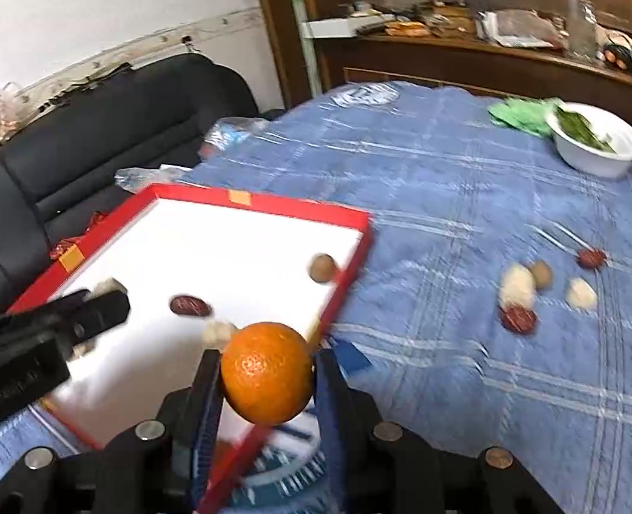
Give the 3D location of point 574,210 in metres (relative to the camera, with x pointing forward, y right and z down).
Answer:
(0.285, 0.242, -0.044)

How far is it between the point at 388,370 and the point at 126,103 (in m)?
1.125

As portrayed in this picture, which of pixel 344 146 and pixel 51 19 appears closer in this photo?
pixel 344 146

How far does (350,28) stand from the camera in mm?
886

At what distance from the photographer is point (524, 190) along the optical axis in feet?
1.109

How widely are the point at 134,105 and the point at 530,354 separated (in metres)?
1.172

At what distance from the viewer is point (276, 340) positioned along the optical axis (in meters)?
0.105

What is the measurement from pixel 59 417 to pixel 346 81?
115.5 cm

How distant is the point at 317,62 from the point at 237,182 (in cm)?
93.4

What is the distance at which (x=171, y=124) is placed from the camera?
1.077m

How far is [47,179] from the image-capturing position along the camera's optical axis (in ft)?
2.765

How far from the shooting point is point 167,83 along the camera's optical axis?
3.430 feet

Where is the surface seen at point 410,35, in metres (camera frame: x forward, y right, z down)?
(0.807, 0.255, -0.555)

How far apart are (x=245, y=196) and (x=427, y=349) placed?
21.3 centimetres

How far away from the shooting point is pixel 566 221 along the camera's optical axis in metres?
0.280

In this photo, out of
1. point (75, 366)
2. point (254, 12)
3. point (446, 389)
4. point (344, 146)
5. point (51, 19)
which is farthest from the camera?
point (254, 12)

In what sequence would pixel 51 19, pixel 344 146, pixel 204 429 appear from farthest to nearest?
1. pixel 51 19
2. pixel 344 146
3. pixel 204 429

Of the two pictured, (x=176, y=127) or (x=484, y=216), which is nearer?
(x=484, y=216)

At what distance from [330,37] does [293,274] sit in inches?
39.75

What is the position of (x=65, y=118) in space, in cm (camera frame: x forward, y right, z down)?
(88.3, -73.7, -43.2)

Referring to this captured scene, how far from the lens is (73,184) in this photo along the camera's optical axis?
898mm

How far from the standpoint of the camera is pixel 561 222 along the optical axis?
11.06 inches

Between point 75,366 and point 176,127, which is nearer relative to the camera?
point 75,366
